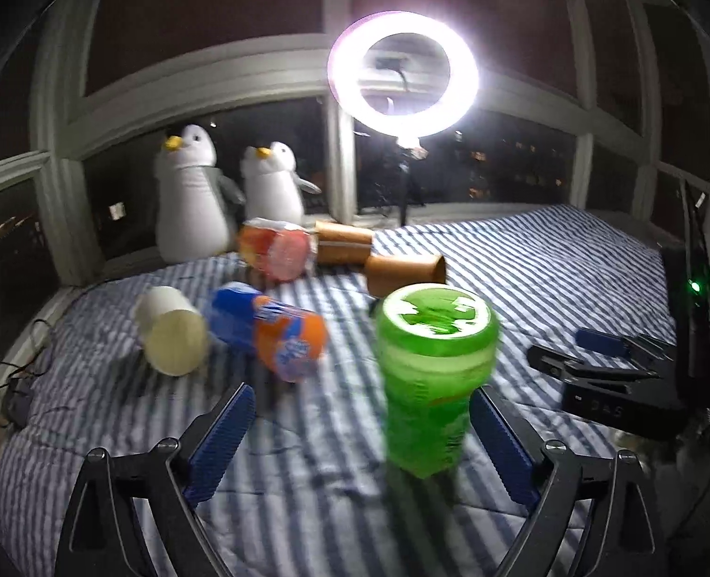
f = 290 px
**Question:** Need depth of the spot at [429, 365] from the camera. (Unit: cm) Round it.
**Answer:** 12 cm

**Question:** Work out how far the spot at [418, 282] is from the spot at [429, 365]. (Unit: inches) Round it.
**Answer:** 7 in

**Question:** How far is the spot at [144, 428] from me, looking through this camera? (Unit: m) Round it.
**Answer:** 0.19 m

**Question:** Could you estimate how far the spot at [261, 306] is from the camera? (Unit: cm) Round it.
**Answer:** 25 cm

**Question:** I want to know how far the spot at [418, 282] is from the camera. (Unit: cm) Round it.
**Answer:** 30 cm

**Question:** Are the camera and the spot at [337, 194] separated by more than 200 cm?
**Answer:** No

